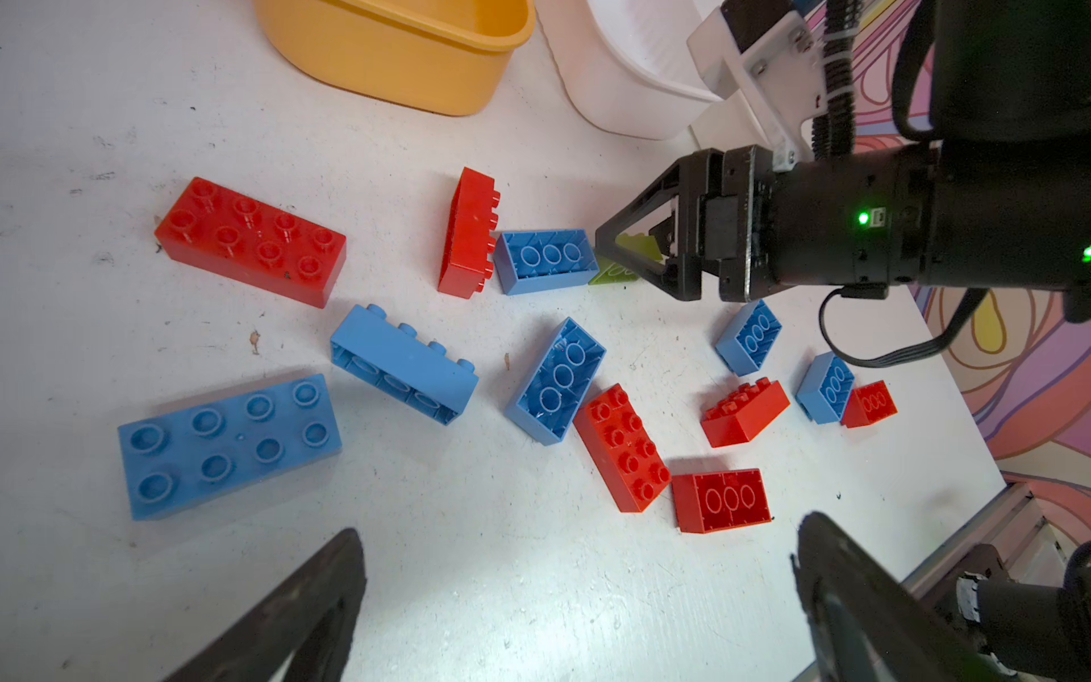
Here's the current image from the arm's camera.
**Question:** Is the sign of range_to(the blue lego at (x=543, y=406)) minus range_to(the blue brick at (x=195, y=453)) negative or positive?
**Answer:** positive

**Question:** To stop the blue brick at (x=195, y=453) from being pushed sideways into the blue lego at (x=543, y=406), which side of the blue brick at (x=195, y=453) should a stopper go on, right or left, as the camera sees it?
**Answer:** right

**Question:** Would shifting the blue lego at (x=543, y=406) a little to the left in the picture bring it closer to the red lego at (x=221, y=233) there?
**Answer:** yes

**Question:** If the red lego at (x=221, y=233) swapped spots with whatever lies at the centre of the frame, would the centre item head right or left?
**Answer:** left

